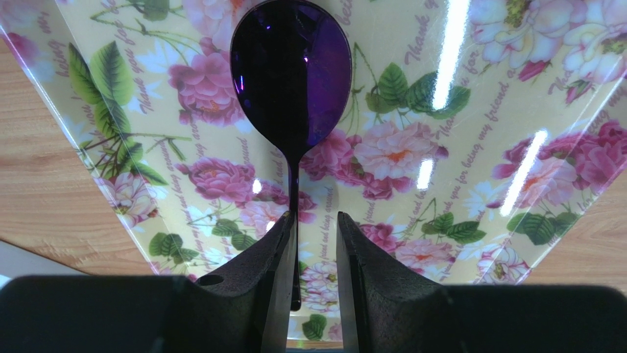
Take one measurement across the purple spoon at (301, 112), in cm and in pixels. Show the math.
True span ≈ 3.6 cm
Edge pixels: (258, 130), (349, 93)
Apparent span = √((349 - 258)² + (130 - 93)²) = 98 px
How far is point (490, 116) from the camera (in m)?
0.12
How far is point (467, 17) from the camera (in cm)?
9.8
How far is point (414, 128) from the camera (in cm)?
12.6
